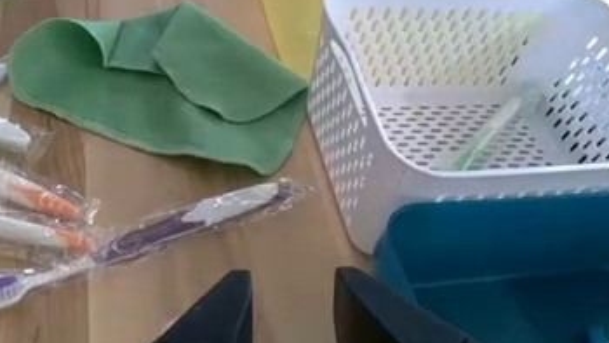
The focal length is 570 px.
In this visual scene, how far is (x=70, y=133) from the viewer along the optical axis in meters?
0.320

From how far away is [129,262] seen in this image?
0.276 m

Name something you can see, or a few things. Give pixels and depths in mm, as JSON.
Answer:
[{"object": "white basket", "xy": [498, 70], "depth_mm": 412}, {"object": "blue bin", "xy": [550, 279], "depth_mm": 329}]

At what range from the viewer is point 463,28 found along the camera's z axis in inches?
14.90

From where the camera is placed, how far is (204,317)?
0.080 m

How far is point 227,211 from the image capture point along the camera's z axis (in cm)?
30.5

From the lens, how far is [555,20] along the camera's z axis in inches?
15.36

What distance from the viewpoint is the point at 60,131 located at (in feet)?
1.046

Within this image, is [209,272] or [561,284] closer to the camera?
[209,272]

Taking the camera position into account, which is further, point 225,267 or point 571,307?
point 571,307

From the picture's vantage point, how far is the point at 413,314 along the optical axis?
0.084m

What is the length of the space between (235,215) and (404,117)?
0.150 meters

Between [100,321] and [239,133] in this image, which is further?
[239,133]

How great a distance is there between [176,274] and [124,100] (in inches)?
4.93

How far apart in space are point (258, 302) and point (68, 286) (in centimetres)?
9.3

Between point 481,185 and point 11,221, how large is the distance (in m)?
0.223

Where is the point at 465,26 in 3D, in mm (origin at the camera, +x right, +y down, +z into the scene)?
(102, -92, 378)

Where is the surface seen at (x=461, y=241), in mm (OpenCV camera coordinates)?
(77, 35, 287)
